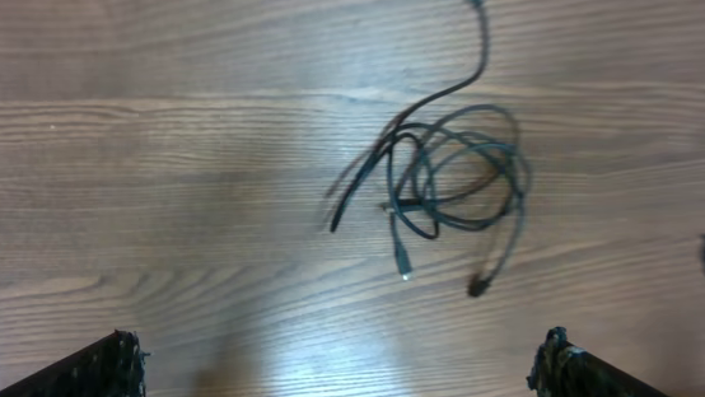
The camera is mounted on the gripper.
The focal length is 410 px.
From the camera, how far is the spot at [496, 136] (centimetres)? Just the number.
Answer:
41.0
Give me the difference in range between the spot at [10, 26] and the spot at [93, 365], the first being farther. (in centimetres) Just the number.
Answer:
26.8
For this image, determine the depth of the spot at [127, 396]. (in centimetres) Just the number.
Answer:
8.9
Work out how far the spot at [178, 302] is from the camera's viewpoint. (in centimetres) Just the number.
Answer:
39.2
